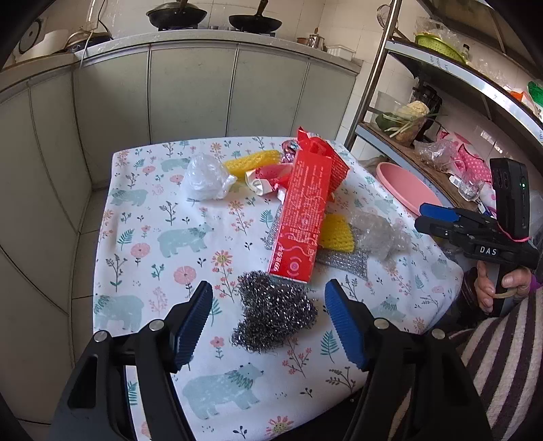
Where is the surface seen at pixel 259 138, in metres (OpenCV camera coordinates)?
(-0.023, -0.193, 0.405)

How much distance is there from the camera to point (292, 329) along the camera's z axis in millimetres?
140

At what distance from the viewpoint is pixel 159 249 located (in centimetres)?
20.2

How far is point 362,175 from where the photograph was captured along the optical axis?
1.348 feet

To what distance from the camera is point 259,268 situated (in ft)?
0.700

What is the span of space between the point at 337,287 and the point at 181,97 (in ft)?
3.291

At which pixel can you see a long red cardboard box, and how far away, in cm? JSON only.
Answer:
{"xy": [301, 217], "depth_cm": 20.0}

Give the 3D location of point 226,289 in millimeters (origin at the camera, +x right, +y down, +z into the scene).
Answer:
(-41, 55, 189)

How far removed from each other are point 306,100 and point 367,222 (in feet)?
3.517

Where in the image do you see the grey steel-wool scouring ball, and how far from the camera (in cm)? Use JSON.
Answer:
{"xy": [275, 311], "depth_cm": 14.0}

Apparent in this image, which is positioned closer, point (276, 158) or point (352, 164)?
point (276, 158)

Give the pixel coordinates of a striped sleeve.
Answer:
(502, 356)

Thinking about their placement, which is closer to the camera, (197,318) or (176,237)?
(197,318)

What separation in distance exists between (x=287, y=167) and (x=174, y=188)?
0.165 m

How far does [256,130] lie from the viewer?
1.055 m

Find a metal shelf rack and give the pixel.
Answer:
(441, 84)

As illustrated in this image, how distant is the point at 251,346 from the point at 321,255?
0.433 feet

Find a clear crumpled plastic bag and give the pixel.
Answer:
[207,176]

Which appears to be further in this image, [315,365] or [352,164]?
[352,164]

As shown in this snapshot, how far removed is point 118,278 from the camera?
0.537 feet

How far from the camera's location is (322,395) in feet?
0.426

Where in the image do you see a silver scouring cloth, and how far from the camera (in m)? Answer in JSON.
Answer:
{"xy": [343, 261], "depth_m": 0.231}

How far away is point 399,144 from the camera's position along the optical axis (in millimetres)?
605
